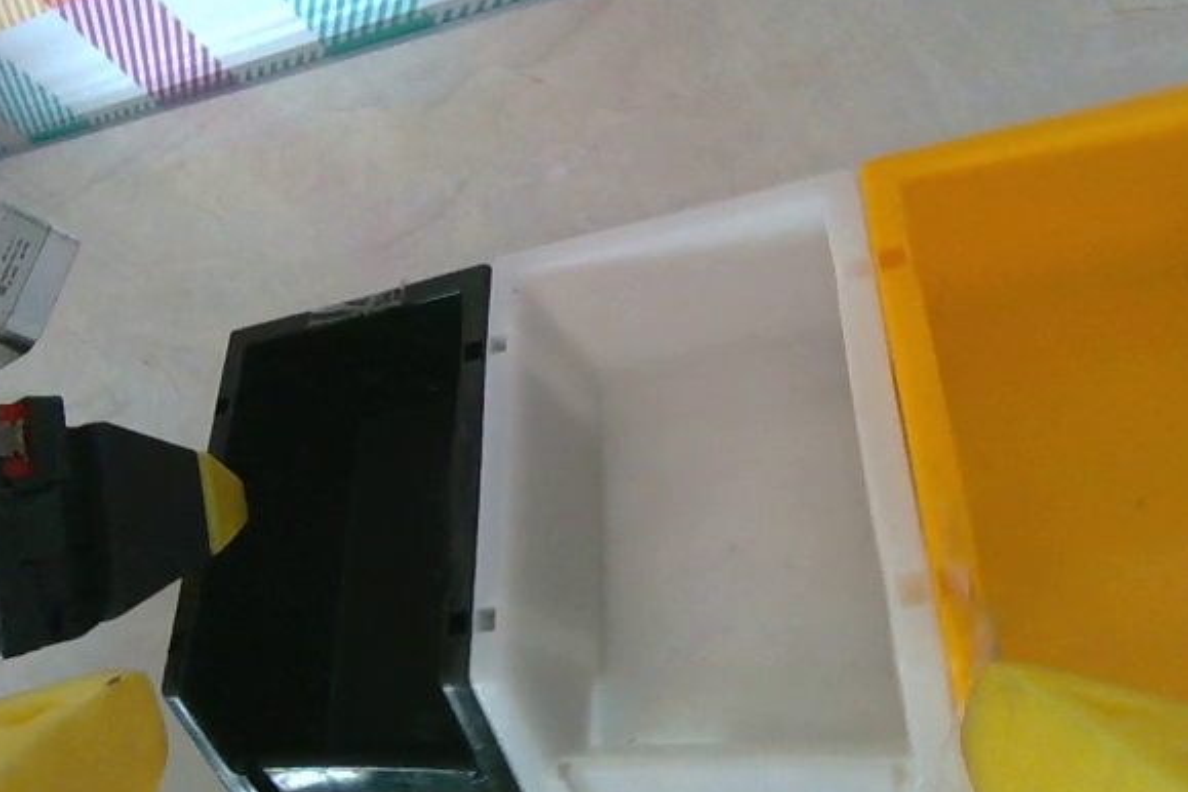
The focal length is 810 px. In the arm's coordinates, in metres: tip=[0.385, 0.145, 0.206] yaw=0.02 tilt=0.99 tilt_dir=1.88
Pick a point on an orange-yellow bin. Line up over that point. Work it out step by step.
Orange-yellow bin: pixel (1072, 384)
Spot straight below the gripper: (784, 770)
Error right in the picture ≈ 0.099 m
Error up in the picture ≈ 0.113 m
Picture right, in the arm's axes = (cos(yaw), sin(yaw)) = (cos(0.02), sin(0.02)) = (1.000, 0.020)
Picture up, in the arm's axes = (-sin(yaw), cos(yaw)) = (-0.020, 1.000)
Move = error right · picture right + error up · picture up = 0.099 · (1.000, 0.020) + 0.113 · (-0.020, 1.000) = (0.097, 0.115) m
New position = tip + move = (0.385, 0.145) + (0.097, 0.115) = (0.482, 0.260) m
Distance to move = √(0.097² + 0.115²) = 0.150 m
Lined up already (within 0.02 m)? 0.150 ≥ 0.02, so no
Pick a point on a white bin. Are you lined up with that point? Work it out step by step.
White bin: pixel (723, 528)
Spot straight below the gripper: (784, 770)
Error right in the picture ≈ -0.018 m
Error up in the picture ≈ 0.082 m
Picture right, in the arm's axes = (cos(yaw), sin(yaw)) = (cos(0.02), sin(0.02)) = (1.000, 0.020)
Picture up, in the arm's axes = (-sin(yaw), cos(yaw)) = (-0.020, 1.000)
Move = error right · picture right + error up · picture up = -0.018 · (1.000, 0.020) + 0.082 · (-0.020, 1.000) = (-0.020, 0.082) m
New position = tip + move = (0.385, 0.145) + (-0.020, 0.082) = (0.365, 0.227) m
Distance to move = √((-0.020)² + 0.082²) = 0.084 m
Lined up (within 0.02 m)? 0.084 ≥ 0.02, so no
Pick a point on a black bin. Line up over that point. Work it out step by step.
Black bin: pixel (343, 548)
Spot straight below the gripper: (784, 770)
Error right in the picture ≈ -0.173 m
Error up in the picture ≈ 0.090 m
Picture right, in the arm's axes = (cos(yaw), sin(yaw)) = (cos(0.02), sin(0.02)) = (1.000, 0.020)
Picture up, in the arm's axes = (-sin(yaw), cos(yaw)) = (-0.020, 1.000)
Move = error right · picture right + error up · picture up = -0.173 · (1.000, 0.020) + 0.090 · (-0.020, 1.000) = (-0.175, 0.087) m
New position = tip + move = (0.385, 0.145) + (-0.175, 0.087) = (0.210, 0.232) m
Distance to move = √((-0.175)² + 0.087²) = 0.195 m
Lined up already (within 0.02 m)? 0.195 ≥ 0.02, so no
